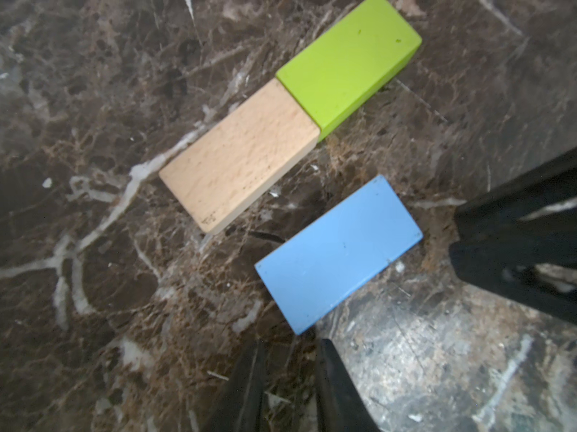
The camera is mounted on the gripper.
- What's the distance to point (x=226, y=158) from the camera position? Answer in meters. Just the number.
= 0.094
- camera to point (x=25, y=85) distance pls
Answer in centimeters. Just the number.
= 10.8
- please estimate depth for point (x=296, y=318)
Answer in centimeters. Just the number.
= 8.7
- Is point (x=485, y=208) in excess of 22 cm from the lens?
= no
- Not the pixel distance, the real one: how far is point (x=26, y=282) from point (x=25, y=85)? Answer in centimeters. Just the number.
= 8.2
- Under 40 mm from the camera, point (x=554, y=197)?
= no
